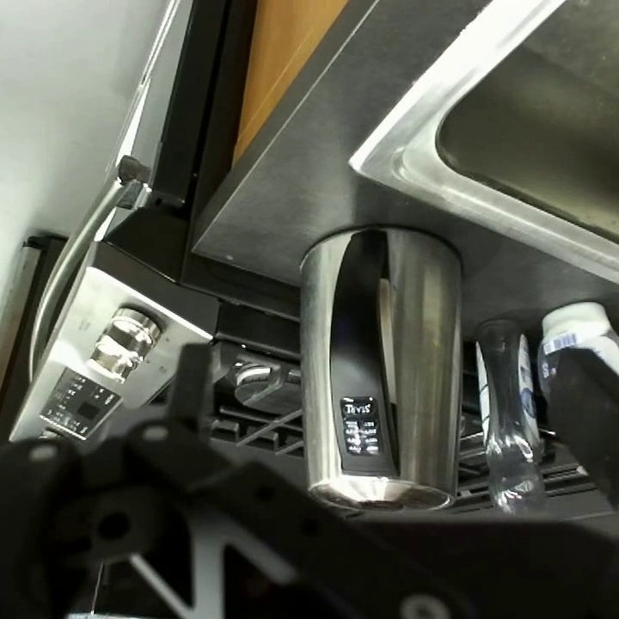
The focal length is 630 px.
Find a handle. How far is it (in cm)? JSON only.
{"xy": [358, 370], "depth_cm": 43.3}
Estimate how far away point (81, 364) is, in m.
0.771
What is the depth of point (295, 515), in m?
0.087
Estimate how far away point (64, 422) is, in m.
0.972
